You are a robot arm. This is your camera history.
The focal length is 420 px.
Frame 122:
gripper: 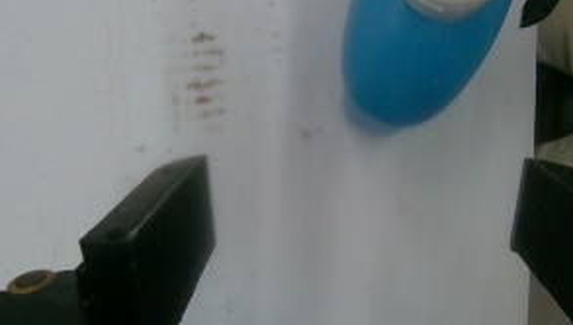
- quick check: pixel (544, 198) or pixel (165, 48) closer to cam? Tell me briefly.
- Pixel (544, 198).
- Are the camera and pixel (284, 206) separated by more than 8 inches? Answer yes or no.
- Yes
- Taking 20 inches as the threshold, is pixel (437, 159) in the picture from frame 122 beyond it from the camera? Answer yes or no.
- No
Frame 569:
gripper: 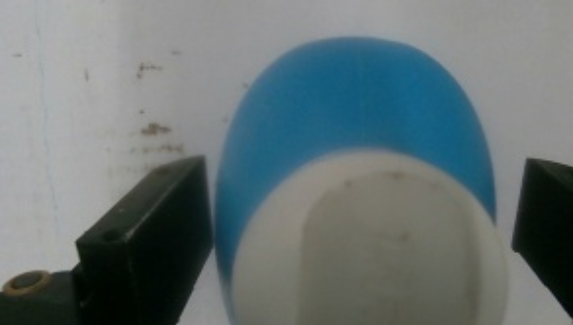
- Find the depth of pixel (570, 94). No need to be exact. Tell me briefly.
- Roughly 9 inches from the viewpoint.
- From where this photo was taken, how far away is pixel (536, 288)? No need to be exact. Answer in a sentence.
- Pixel (536, 288) sits about 9 inches away.
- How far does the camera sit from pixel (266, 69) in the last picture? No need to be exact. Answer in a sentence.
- The depth is 9 inches.
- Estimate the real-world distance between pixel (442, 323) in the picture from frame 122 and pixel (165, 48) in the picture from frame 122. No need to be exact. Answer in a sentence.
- I get 11 inches.
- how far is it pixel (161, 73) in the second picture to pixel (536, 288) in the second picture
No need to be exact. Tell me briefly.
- Just about 10 inches.
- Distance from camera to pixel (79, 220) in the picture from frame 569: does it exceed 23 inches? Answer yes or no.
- No
